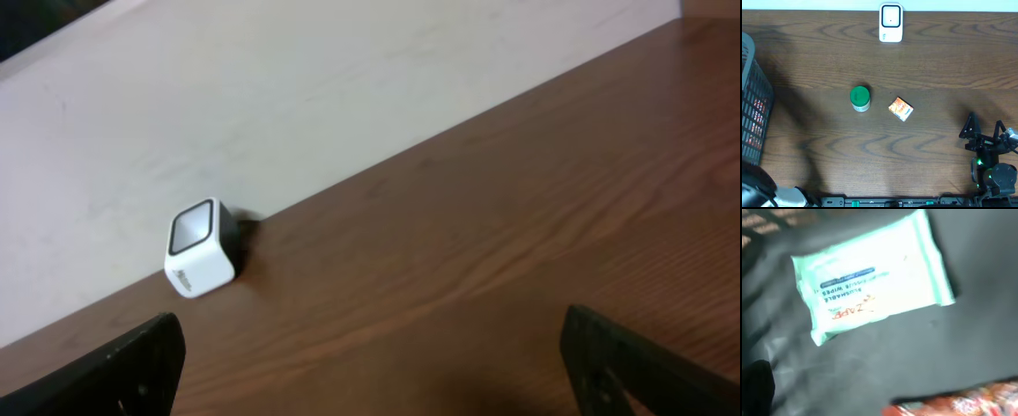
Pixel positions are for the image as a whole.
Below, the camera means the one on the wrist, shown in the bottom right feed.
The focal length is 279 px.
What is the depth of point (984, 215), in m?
0.244
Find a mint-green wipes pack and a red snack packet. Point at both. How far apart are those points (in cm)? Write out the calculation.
Mint-green wipes pack: at (873, 274), depth ≈ 24.3 cm
Red snack packet: at (970, 411), depth ≈ 23.2 cm
Gap in the image plane ≈ 14.2 cm
Depth gap = 24.3 - 23.2 = 1.1 cm
Total distance = √(gap in the image plane² + depth gap²) = √(14.2² + 1.1²) = 14.2 cm
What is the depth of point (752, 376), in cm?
8.9
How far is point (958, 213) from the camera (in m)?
0.246
